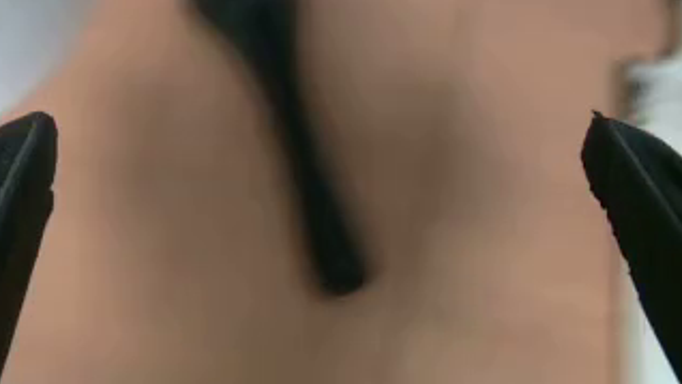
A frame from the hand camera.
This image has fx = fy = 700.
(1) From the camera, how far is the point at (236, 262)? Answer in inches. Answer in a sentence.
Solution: The camera is 9.0 inches from the point at (236, 262).
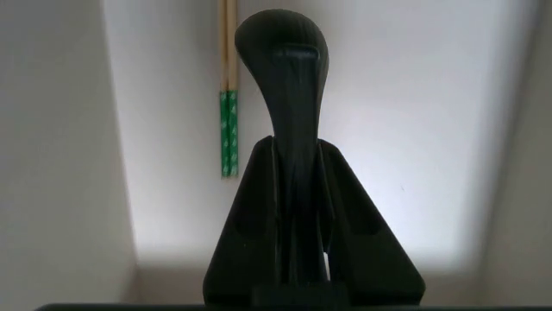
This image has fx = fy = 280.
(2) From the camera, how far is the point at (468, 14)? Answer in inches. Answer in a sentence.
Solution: The camera is 8.1 inches from the point at (468, 14).
